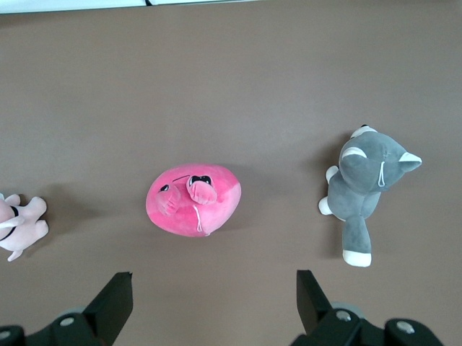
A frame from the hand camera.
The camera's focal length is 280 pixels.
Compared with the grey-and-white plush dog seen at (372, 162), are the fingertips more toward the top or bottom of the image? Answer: Bottom.
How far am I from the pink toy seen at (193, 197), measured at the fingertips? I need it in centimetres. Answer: ~31 centimetres.
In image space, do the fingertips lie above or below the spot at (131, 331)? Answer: Above.
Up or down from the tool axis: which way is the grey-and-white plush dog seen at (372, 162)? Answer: Up.
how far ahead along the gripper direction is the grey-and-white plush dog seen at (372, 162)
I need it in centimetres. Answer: ~33 centimetres.
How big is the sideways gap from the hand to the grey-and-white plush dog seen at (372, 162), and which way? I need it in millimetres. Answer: Right 258 millimetres.
